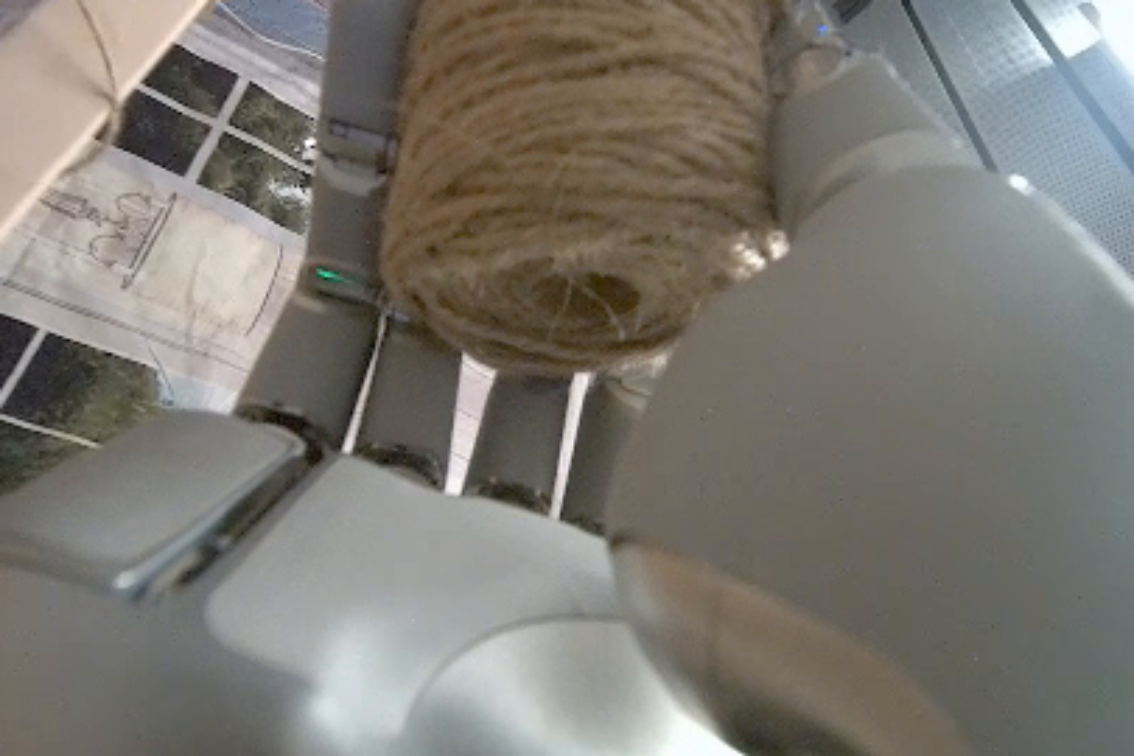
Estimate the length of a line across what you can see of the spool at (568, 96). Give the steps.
Real span: about 5.8 cm
Edge pixels: (402, 89), (774, 105)
Apparent span = sqrt((774 - 402)^2 + (105 - 89)^2) = 372 px
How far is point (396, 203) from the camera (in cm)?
10.1
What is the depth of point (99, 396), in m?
0.512
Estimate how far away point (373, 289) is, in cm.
10.9
